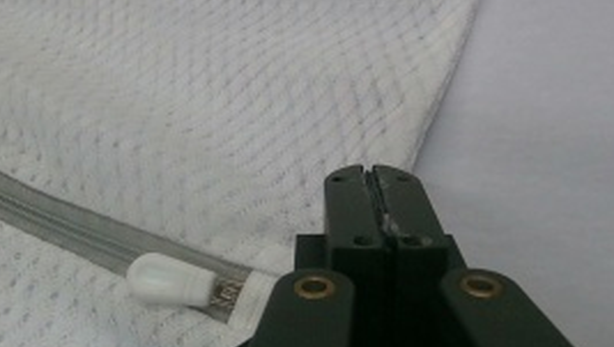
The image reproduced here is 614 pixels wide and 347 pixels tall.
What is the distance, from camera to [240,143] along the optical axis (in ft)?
0.536

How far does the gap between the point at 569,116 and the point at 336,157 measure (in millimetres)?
65

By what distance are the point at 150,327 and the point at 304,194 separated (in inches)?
1.96

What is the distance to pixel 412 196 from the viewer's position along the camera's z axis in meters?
0.092

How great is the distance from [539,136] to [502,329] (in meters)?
0.084

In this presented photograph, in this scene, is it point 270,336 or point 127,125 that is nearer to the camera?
point 270,336

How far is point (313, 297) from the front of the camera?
6.9cm

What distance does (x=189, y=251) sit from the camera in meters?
0.127

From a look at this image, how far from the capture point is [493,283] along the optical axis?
2.76 inches

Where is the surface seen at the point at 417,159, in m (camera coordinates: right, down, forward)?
(0.030, -0.004, 0.136)

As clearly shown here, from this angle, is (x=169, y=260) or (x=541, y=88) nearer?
(x=169, y=260)

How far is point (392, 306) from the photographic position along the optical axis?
3.08 inches

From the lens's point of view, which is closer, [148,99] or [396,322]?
[396,322]

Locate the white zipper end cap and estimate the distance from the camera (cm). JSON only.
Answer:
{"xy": [164, 276], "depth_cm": 11.4}

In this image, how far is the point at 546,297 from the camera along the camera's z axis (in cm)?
10.7

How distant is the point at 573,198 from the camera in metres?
0.118

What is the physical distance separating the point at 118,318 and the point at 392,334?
0.073 m

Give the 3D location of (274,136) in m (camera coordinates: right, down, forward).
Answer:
(-0.010, -0.012, 0.162)
